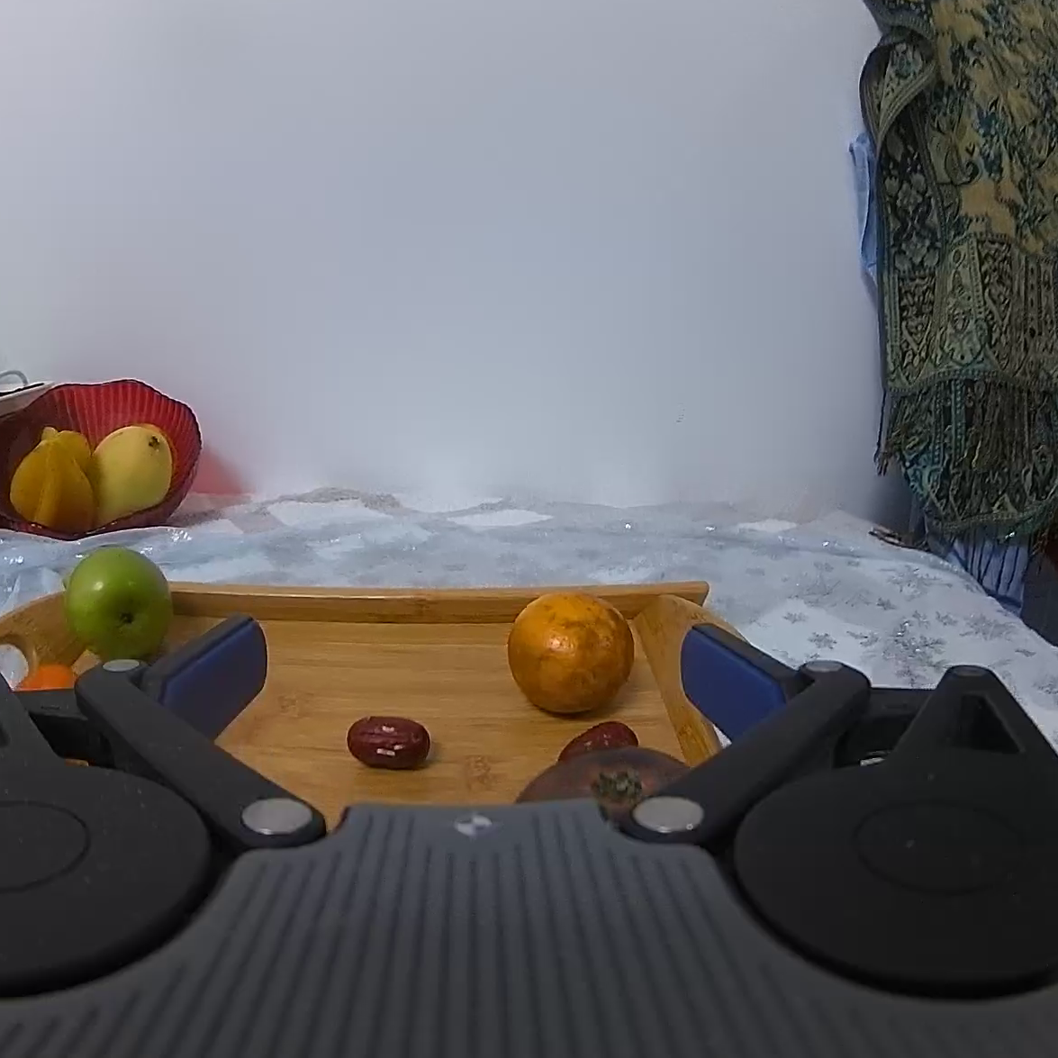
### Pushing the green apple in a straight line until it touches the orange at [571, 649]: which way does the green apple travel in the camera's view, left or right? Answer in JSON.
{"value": "right"}

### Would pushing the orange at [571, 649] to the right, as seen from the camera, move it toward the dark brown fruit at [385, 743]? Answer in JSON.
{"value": "no"}

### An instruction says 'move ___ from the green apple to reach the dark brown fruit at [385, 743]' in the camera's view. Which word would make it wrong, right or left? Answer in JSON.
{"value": "left"}

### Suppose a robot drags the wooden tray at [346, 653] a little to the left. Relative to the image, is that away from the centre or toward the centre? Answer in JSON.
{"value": "away from the centre"}

